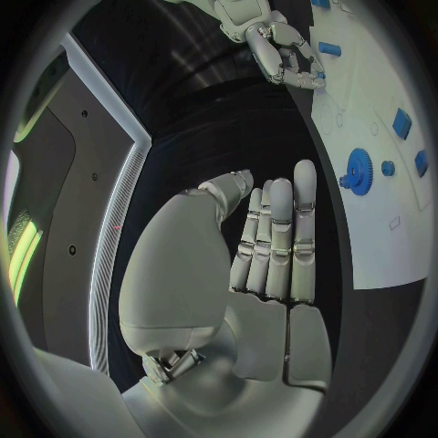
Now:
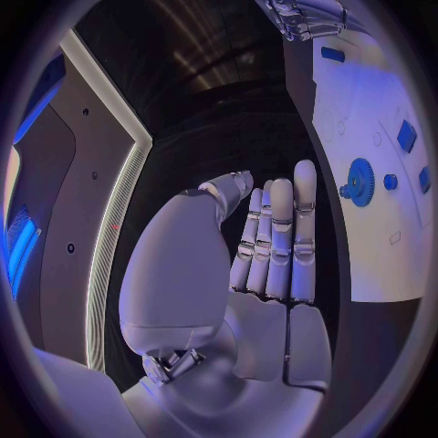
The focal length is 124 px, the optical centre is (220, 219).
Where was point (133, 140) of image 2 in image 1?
[132, 141]
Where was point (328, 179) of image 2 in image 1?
[327, 172]
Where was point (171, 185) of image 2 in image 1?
[171, 184]
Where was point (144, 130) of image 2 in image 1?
[143, 129]
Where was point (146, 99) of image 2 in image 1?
[144, 98]
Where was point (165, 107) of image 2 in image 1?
[164, 106]
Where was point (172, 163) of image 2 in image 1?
[172, 162]
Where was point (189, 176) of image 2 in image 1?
[189, 174]
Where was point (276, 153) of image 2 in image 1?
[276, 149]
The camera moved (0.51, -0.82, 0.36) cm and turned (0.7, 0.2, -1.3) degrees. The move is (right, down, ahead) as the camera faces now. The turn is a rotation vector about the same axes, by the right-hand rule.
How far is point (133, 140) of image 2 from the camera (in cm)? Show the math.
Same point in image 1: (132, 141)
Lens distortion: too large to triangulate
Estimated depth ≈ 144.9 cm
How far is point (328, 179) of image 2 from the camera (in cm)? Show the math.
Same point in image 1: (327, 172)
Lens distortion: too large to triangulate
Estimated depth ≈ 25.5 cm
